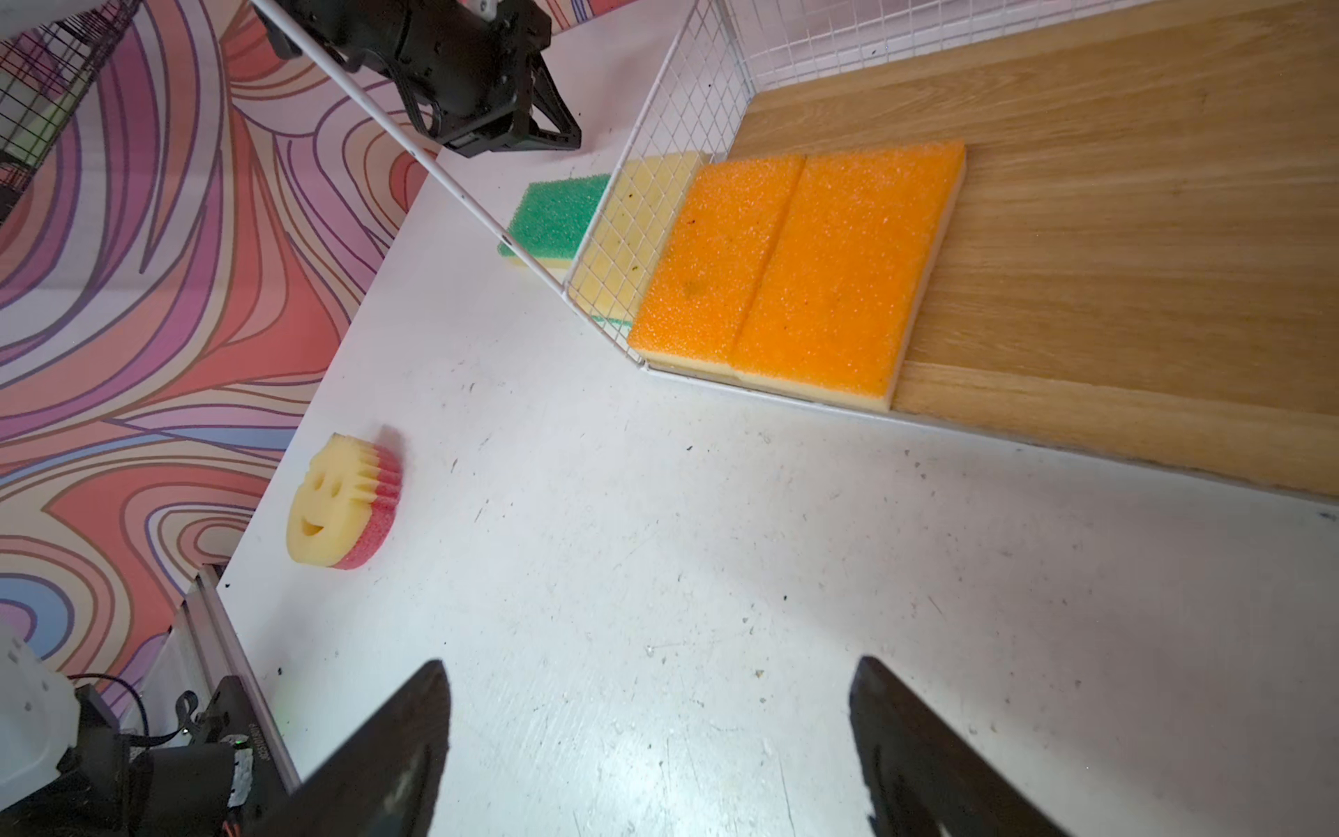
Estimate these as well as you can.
Tell me: the green sponge seen at column 555, row 210 or the orange-faced sponge seen at column 825, row 333, which is nearer the camera? Reply in plain English.
The closer one is the orange-faced sponge.

How wide does the hand have to open to take the orange-faced sponge seen at column 825, row 333 (centimetres)? Reply in plain English.
7.1 cm or so.

What distance separates the orange-faced sponge seen at column 825, row 333 from the green sponge seen at column 555, row 210 (centimetres)? Reply in plain English.
Around 26.0 cm.

What does the orange-faced sponge seen at column 825, row 333 measure lengthwise (centimetres)? Reply in plain English.
I make the orange-faced sponge seen at column 825, row 333 about 11.8 cm.

